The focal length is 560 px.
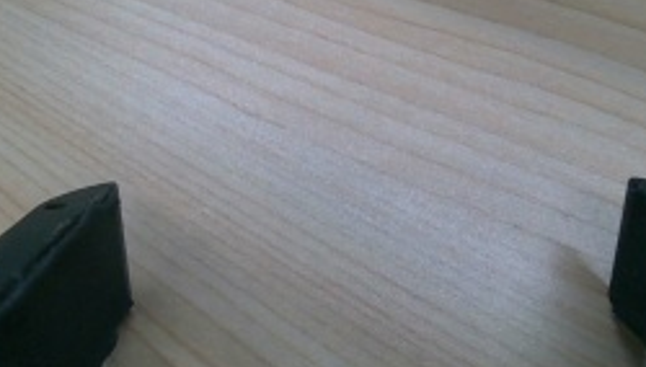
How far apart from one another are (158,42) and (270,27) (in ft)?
0.084

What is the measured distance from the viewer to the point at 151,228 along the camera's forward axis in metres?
0.107

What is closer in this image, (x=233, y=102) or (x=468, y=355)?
(x=468, y=355)

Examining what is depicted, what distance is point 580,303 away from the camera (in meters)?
0.101

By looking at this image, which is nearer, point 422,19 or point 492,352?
point 492,352

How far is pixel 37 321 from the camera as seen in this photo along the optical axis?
63 mm

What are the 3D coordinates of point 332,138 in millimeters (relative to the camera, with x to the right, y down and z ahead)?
(2, -9, 116)

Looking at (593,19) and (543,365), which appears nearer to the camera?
(543,365)

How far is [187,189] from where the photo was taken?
0.364 feet

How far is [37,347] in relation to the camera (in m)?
0.063

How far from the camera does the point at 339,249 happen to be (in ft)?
0.346

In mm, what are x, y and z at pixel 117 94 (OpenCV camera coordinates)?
(-44, -19, 120)

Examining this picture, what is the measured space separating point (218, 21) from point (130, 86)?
25 millimetres

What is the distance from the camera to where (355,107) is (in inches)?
4.70

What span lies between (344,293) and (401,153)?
3.1cm

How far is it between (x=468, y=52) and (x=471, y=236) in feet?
0.144

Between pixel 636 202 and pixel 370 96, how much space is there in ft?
0.187

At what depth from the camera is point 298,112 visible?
119mm

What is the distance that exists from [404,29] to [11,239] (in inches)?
3.65

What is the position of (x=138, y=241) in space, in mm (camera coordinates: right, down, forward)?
(-35, 11, 106)

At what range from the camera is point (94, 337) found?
0.076m
